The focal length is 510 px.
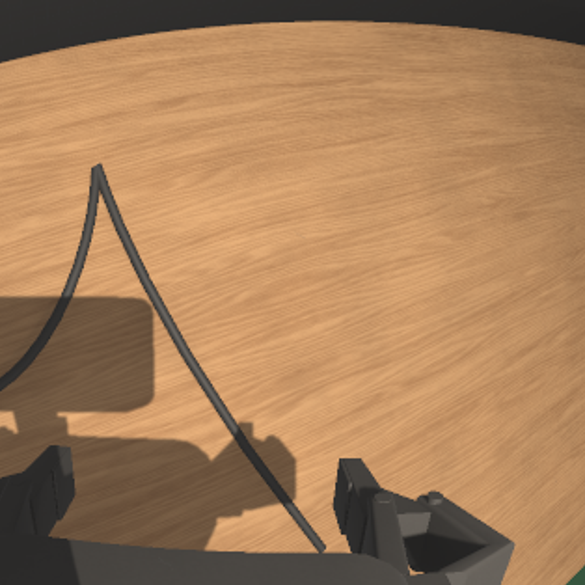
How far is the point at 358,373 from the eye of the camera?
34.9 cm

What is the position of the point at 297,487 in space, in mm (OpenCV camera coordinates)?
(5, 126, 315)

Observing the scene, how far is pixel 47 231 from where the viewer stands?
280 millimetres

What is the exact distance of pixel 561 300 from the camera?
1.526ft

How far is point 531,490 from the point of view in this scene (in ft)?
1.333

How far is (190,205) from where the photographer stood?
1.056 ft

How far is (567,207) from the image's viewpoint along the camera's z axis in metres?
0.501

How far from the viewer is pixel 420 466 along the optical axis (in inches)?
14.09

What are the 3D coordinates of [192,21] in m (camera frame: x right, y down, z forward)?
(-0.144, -0.429, 0.717)

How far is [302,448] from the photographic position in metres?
0.322

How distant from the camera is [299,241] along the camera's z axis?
1.147 ft
